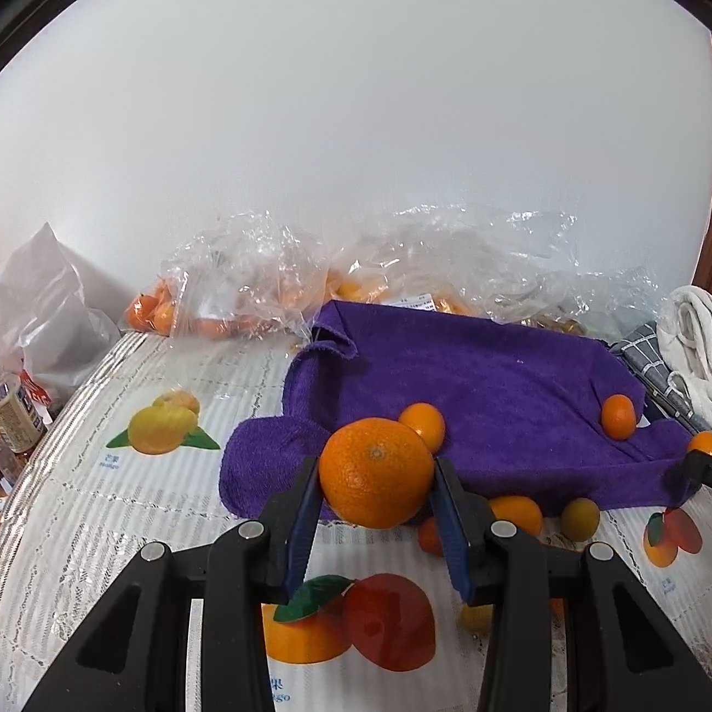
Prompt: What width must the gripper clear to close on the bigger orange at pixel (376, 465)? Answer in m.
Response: The bigger orange at pixel (376, 465): about 0.038 metres.

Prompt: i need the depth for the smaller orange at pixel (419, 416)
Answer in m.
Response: I'd say 0.207 metres.

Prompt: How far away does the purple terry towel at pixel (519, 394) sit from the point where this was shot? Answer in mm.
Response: The depth is 291 millimetres.

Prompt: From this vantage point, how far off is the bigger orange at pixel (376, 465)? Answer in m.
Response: I'd say 0.103 metres.

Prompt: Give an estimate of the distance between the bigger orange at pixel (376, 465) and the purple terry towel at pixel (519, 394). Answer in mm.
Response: Best guess: 229 millimetres.

